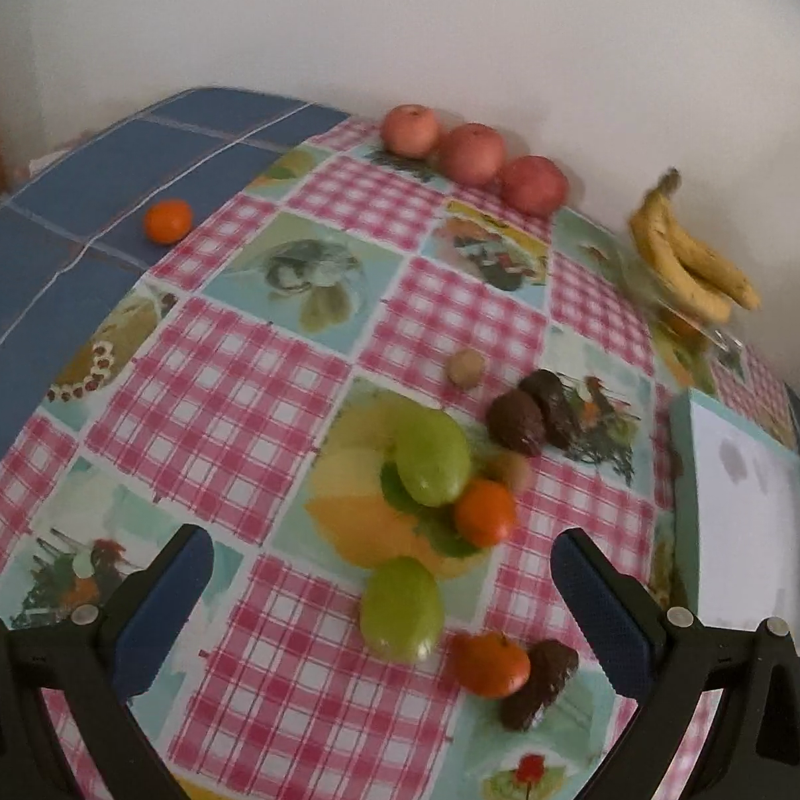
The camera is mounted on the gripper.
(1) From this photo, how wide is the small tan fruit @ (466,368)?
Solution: 2.9 centimetres
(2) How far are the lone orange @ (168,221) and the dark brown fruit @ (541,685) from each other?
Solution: 38.5 centimetres
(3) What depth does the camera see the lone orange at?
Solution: 25.7 centimetres
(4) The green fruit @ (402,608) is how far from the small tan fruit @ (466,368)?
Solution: 15.0 centimetres
